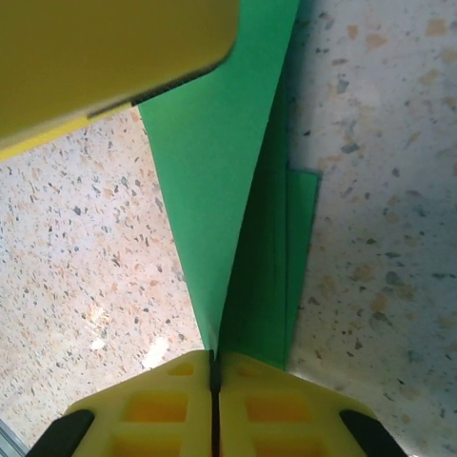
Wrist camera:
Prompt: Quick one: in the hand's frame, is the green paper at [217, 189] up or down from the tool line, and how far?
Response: up 0.041 m

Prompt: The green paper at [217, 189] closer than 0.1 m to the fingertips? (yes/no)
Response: yes

